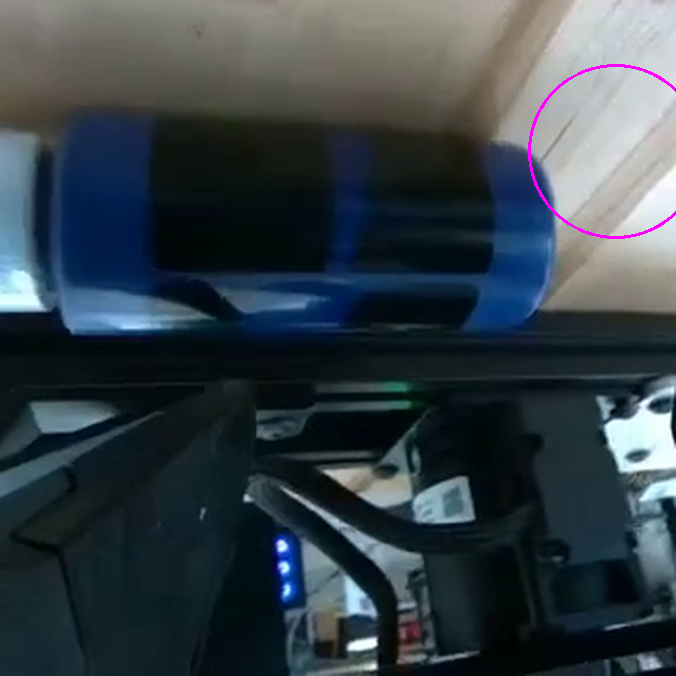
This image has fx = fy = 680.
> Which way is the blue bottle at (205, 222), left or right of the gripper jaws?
It's left for the blue bottle at (205, 222).
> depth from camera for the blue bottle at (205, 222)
Maybe 9.2 cm.
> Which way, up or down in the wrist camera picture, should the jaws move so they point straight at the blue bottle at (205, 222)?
Direction: up.
